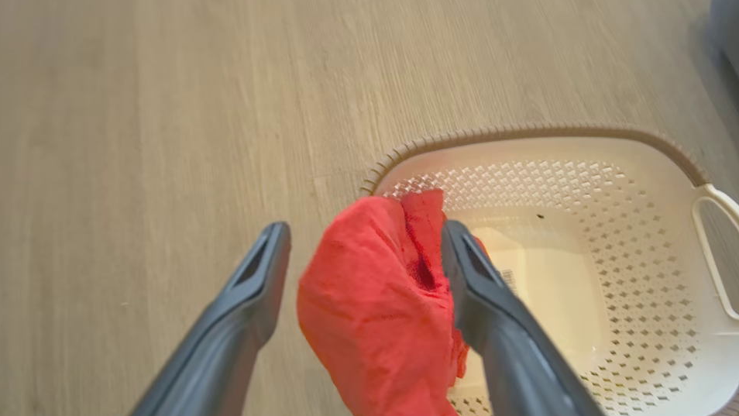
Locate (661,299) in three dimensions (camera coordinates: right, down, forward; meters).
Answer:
(0.265, 0.084, 0.338)

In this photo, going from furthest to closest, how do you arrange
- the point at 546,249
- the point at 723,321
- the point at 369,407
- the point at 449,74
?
the point at 449,74, the point at 546,249, the point at 723,321, the point at 369,407

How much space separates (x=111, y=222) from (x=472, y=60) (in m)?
0.479

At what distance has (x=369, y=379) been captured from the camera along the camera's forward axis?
0.761 ft

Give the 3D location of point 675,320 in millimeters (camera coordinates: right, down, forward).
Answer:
(268, 99, 324)

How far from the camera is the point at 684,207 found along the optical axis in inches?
12.05

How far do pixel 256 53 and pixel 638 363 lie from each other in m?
0.540

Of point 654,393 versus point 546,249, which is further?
point 546,249

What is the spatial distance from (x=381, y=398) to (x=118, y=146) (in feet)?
1.341

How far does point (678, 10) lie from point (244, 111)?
66.5cm

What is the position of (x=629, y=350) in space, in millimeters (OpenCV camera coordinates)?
(250, 138, 362)

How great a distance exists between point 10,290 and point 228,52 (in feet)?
1.168

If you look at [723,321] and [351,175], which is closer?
[723,321]

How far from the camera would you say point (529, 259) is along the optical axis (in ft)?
1.363

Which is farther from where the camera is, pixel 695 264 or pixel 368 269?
pixel 695 264

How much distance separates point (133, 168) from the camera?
0.432 metres

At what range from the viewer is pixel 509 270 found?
409mm

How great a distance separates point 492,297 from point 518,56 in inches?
20.23

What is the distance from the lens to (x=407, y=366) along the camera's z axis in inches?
9.25

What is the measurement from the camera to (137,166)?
0.432 m

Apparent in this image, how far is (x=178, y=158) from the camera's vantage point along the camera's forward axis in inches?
17.24

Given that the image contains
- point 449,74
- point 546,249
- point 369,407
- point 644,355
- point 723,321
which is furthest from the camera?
point 449,74

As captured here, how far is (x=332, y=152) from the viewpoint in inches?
17.71
